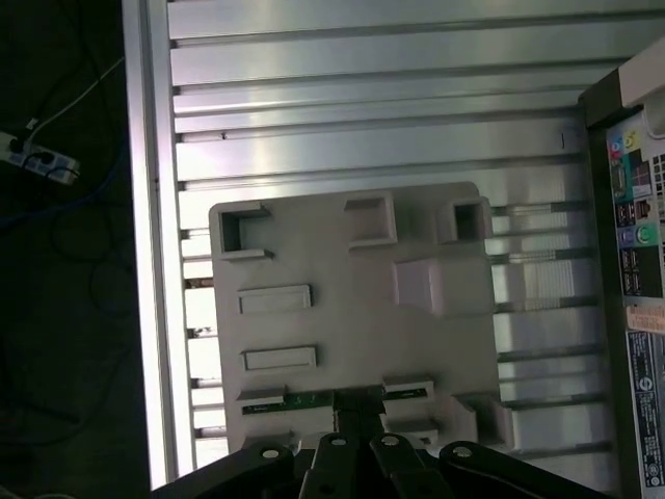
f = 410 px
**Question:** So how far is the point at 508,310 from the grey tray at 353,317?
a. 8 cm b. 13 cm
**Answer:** b.

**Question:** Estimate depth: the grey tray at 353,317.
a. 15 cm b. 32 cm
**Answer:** b.

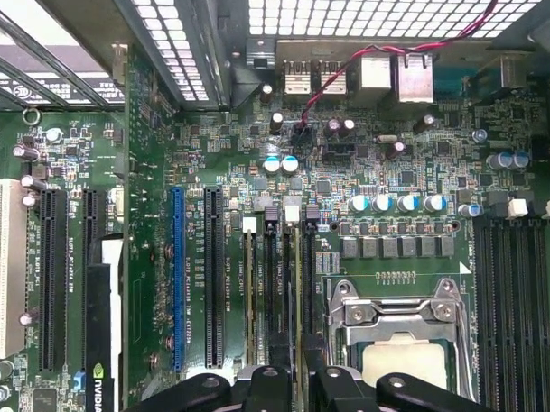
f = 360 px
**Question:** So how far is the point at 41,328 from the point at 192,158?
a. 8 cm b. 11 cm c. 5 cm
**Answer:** b.

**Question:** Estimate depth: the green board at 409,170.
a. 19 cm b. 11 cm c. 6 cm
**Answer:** a.

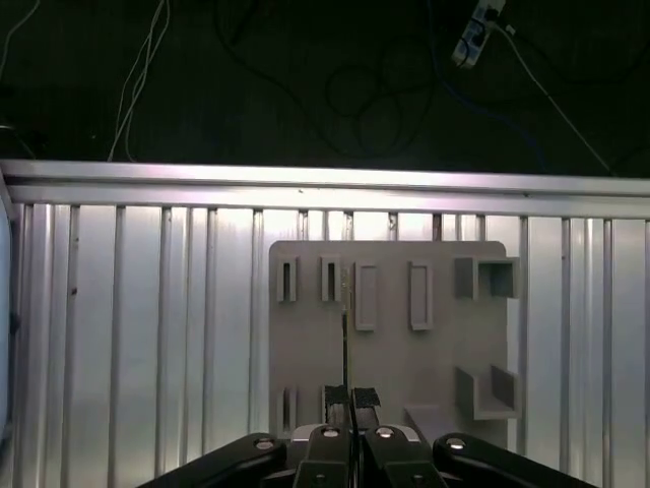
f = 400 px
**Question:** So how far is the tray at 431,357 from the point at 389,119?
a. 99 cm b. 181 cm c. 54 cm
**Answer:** a.

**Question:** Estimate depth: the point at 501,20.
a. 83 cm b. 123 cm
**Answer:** b.

